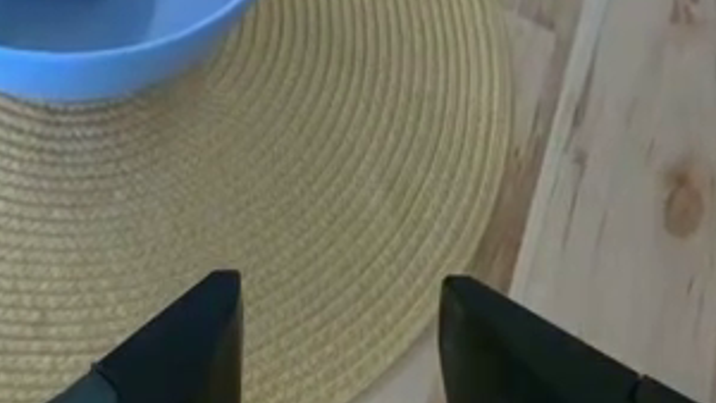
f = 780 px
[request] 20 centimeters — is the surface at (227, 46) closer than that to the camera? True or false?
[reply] False
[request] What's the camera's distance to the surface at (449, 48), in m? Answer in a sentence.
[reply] Looking through the camera, the surface at (449, 48) is about 0.340 meters away.
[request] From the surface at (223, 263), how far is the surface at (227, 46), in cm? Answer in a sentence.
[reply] A straight line from the surface at (223, 263) to the surface at (227, 46) would be 9.1 centimeters long.
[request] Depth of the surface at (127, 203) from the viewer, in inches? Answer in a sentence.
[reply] The estimated depth of the surface at (127, 203) from the camera is 10.6 inches.
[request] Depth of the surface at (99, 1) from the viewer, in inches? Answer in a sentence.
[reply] The z-distance from the camera to the surface at (99, 1) is 11.1 inches.
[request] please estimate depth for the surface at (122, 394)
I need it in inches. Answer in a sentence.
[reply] In this image, the depth of the surface at (122, 394) is roughly 2.7 inches.
